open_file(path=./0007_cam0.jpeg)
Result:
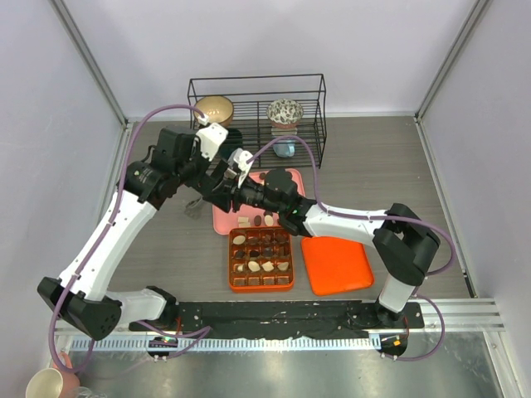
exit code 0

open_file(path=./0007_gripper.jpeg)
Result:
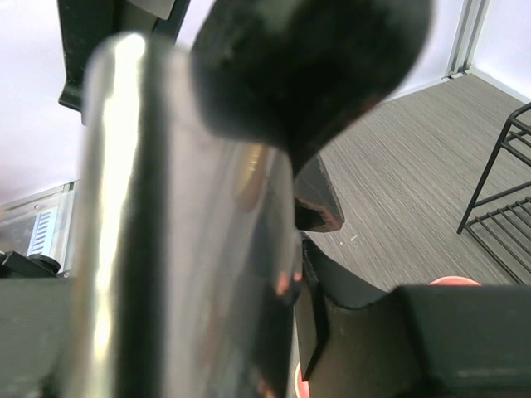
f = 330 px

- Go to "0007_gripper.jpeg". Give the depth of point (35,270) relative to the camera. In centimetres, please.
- Roughly 31.3 centimetres
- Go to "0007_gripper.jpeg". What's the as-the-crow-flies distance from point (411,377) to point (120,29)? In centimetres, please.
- Roughly 8.3 centimetres
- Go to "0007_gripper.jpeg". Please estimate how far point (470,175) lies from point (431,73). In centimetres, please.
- Roughly 31.4 centimetres
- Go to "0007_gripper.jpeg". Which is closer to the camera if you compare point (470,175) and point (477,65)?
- Point (470,175)
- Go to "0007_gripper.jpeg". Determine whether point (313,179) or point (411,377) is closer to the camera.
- Point (411,377)
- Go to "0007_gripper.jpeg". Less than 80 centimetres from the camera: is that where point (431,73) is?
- Yep
